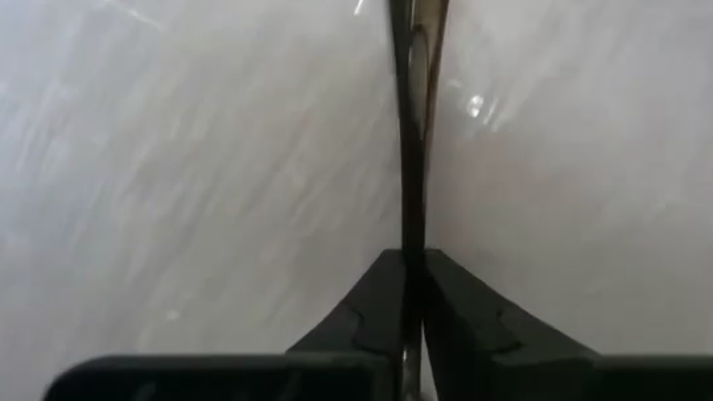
| camera-to-pixel x=493, y=220 distance (centimetres) | 9.5 |
| distance pixel x=509, y=37 to pixel x=203, y=189 (centimetres) | 7.4 |
| point-to-point distance pixel x=551, y=203–pixel x=242, y=256 (centimetres) | 7.1 |
| pixel x=509, y=37 camera depth (centimetres) | 8.8 |
| depth at pixel x=674, y=48 (centimetres) | 8.6 |
| 3D dist pixel x=345, y=13 to pixel x=674, y=48 (centimetres) | 7.0 |
| depth at pixel x=345, y=13 (centimetres) | 8.9 |
